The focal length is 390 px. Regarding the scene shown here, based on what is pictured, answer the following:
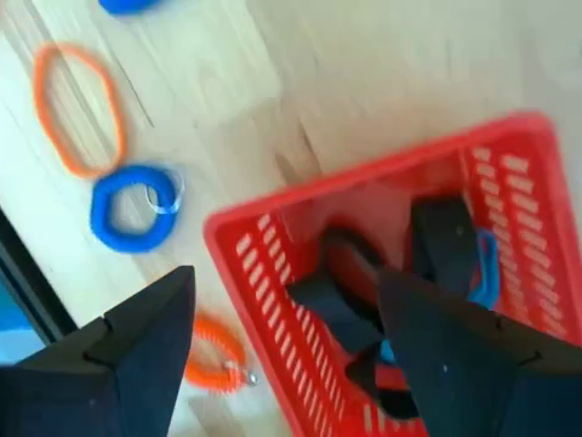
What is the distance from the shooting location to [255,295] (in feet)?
0.526

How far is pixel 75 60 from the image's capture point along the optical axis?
18.4cm

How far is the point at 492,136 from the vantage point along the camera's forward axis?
0.118 meters

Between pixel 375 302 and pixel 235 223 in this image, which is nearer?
pixel 235 223

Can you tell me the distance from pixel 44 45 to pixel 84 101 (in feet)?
0.107

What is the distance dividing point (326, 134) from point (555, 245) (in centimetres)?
9.5

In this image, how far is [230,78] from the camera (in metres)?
0.177

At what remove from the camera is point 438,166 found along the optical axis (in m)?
0.177

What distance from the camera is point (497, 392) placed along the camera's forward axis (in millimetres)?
67

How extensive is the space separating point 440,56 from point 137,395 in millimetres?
162

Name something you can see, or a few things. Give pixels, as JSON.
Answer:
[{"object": "red basket", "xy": [397, 259]}]

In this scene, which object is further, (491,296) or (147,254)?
(147,254)

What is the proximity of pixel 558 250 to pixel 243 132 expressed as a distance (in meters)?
0.129

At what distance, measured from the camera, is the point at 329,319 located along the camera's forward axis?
180 mm

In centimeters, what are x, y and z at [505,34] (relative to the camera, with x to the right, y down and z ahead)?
(8.2, -7.1, 15.8)

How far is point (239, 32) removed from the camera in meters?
0.170

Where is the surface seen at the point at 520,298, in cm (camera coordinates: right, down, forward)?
(9.5, 3.3, 17.3)

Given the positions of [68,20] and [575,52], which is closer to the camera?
[575,52]
